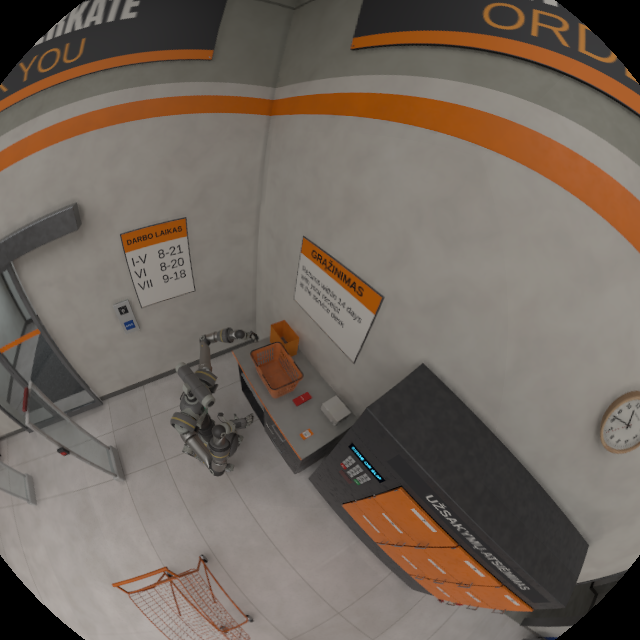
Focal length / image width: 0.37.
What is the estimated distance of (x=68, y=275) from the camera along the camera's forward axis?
3.981 ft

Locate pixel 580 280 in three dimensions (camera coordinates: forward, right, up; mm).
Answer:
(475, 926, 140)

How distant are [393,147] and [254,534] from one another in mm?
3193

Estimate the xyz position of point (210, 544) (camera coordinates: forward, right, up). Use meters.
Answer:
(1.419, -1.069, -2.193)

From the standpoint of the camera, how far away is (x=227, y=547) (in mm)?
1445

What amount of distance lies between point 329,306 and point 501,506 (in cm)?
164.2

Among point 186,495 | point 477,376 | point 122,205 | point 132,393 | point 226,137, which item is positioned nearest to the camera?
point 477,376

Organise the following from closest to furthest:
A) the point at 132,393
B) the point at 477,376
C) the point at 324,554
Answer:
the point at 477,376 < the point at 324,554 < the point at 132,393

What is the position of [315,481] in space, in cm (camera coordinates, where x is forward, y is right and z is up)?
(200.6, -4.5, -160.6)

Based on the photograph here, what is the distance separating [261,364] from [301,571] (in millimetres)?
2183

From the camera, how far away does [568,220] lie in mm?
451

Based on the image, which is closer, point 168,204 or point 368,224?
point 368,224

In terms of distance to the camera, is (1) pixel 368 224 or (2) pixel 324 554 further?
(2) pixel 324 554

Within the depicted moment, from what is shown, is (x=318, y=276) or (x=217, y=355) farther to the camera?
(x=217, y=355)

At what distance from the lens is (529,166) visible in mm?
492

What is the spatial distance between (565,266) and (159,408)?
11.965ft

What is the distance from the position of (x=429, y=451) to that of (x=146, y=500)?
2751mm

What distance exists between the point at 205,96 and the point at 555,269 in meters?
2.371

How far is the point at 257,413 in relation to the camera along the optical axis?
254.7 cm

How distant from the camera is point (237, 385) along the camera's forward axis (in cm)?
288.3

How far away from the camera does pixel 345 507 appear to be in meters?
1.579

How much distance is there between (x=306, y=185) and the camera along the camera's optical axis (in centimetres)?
151.0

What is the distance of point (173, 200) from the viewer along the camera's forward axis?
156.3cm
